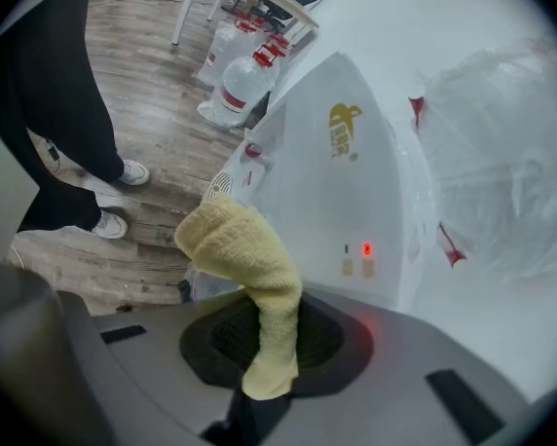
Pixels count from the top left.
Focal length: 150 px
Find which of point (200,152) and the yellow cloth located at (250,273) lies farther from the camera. point (200,152)
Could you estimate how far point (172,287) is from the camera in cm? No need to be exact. 61 cm
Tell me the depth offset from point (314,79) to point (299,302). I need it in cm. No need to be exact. -4 cm
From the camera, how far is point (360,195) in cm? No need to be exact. 8 cm
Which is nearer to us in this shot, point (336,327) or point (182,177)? point (336,327)
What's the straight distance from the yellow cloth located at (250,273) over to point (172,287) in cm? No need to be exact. 79 cm
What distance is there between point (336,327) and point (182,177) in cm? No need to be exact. 87 cm
